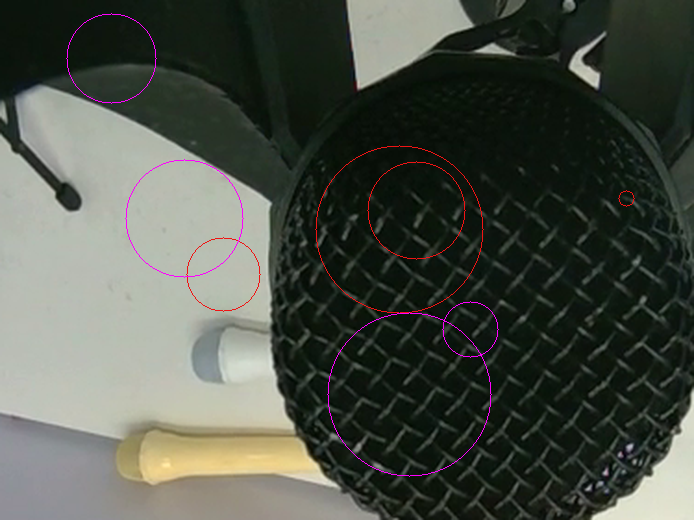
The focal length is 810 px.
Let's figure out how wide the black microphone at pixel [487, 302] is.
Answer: 52 millimeters
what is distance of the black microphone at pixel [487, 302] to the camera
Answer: 85 millimeters
